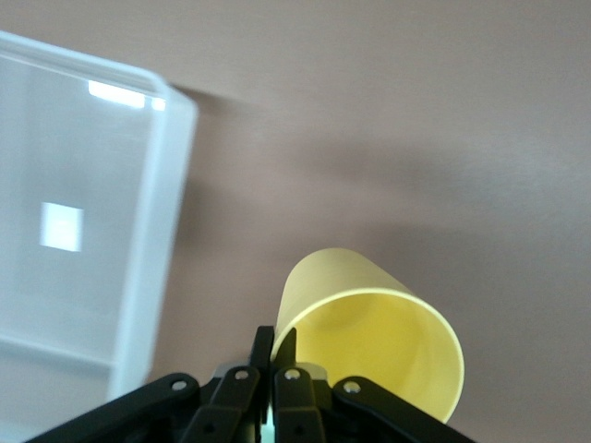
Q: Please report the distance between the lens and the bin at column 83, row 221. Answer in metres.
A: about 0.351 m
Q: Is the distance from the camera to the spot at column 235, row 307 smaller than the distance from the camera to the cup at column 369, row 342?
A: no
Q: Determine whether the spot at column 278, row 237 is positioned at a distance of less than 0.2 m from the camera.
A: no
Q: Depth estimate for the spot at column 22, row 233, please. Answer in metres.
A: about 0.355 m
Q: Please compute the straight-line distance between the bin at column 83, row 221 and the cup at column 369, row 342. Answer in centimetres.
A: about 29.8 cm
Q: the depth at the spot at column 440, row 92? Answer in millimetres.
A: about 316 mm
